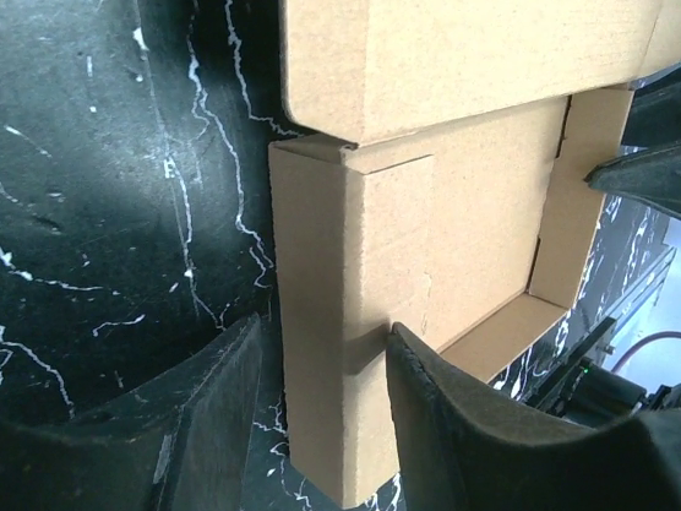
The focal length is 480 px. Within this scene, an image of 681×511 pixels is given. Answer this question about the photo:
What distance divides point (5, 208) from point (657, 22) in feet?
0.857

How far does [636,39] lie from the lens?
21.0 centimetres

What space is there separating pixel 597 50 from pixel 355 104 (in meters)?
0.133

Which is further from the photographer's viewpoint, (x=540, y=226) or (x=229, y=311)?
(x=540, y=226)

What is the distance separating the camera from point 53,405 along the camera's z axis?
4.56 inches

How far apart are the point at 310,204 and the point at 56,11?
69mm

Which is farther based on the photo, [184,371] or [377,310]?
[377,310]

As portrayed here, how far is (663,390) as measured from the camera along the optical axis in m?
0.450

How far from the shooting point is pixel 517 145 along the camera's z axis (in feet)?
0.770

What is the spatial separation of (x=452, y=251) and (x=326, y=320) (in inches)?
4.02

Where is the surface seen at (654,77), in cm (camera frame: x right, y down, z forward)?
(21.2, -12.0, 32.9)

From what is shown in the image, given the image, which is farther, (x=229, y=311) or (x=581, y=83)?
(x=581, y=83)

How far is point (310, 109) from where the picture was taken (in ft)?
0.318

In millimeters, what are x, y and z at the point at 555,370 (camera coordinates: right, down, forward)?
(202, 108, 451)

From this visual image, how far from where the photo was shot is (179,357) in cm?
13.9

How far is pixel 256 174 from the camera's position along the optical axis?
137mm

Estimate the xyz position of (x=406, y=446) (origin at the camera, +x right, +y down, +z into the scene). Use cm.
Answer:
(1.5, 4.4, 11.1)

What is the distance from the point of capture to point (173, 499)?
6.7 centimetres

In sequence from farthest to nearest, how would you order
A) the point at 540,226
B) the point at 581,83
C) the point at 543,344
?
the point at 543,344 → the point at 540,226 → the point at 581,83

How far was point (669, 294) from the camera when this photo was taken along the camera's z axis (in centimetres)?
66.5

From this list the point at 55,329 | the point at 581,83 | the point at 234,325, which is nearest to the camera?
the point at 55,329

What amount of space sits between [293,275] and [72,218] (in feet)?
0.204

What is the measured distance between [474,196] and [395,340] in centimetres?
11.5
